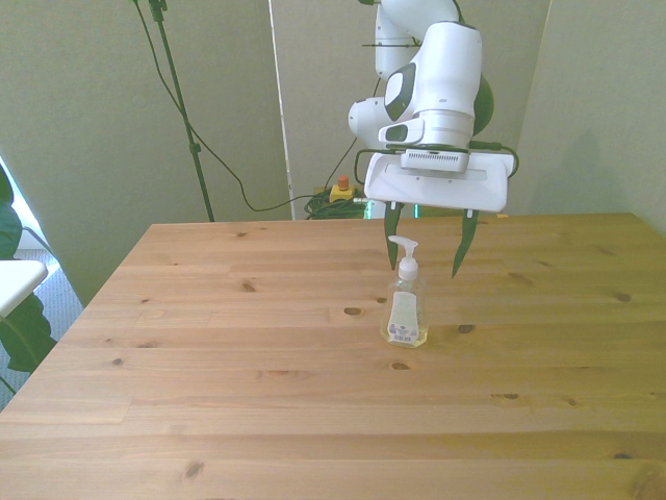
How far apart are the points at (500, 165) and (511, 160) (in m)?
0.023
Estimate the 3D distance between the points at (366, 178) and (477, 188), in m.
0.155
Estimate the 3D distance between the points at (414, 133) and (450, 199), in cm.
10.3
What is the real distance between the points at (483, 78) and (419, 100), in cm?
17.3
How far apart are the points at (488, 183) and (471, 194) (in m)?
0.025
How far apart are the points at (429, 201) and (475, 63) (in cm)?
19.1
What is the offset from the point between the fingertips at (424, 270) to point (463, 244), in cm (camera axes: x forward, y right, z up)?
-2.8, 4.9, 3.8
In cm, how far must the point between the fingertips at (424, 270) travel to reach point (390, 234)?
7.2
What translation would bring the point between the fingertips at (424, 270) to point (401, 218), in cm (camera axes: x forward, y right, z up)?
-0.5, -3.5, 7.7
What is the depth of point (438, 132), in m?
0.546
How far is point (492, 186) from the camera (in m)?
0.553
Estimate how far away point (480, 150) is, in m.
0.570
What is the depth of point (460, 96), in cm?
54.4
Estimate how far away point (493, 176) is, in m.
0.552
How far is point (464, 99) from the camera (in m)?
0.547
